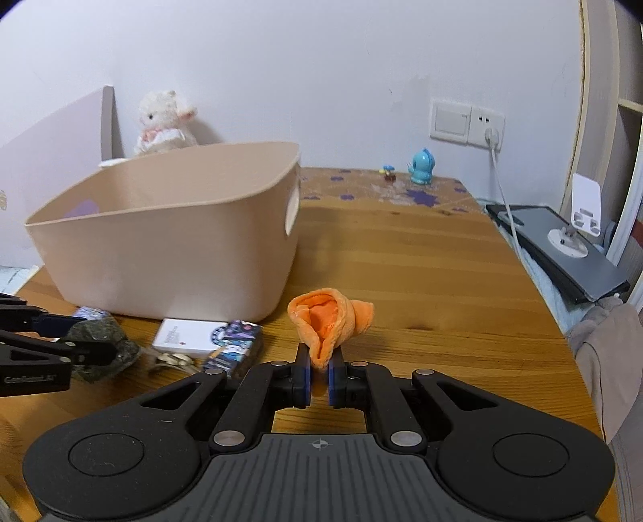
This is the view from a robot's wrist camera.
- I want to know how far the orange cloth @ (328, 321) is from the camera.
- about 0.143 m
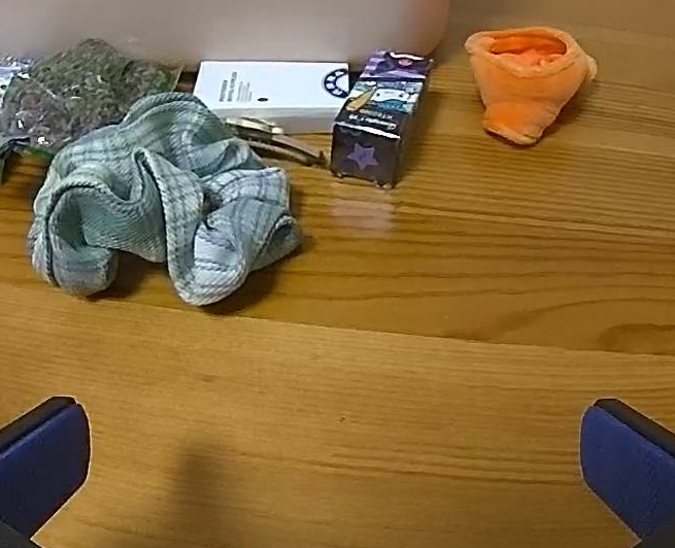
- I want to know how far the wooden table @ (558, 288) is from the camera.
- about 0.241 m
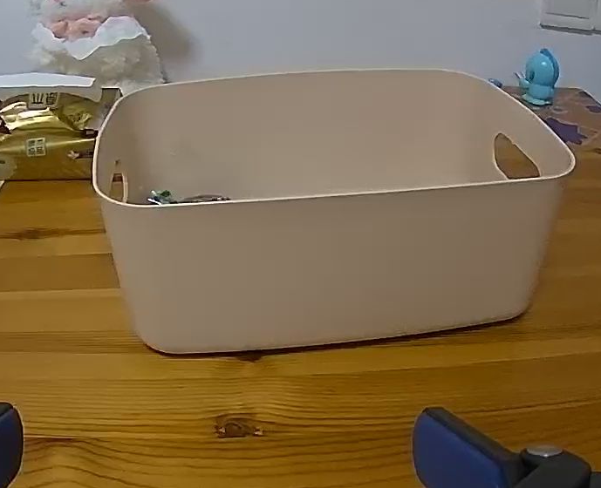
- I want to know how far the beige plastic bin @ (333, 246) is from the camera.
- about 0.358 m
